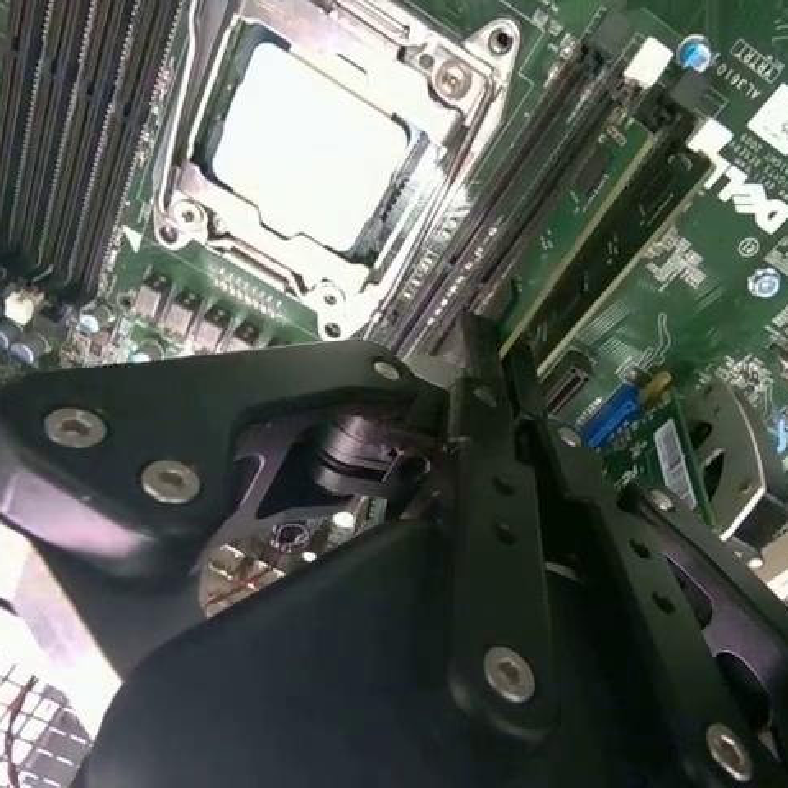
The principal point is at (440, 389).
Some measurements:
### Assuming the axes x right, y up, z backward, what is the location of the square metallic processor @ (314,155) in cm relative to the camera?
(-3.2, 6.0, -16.7)

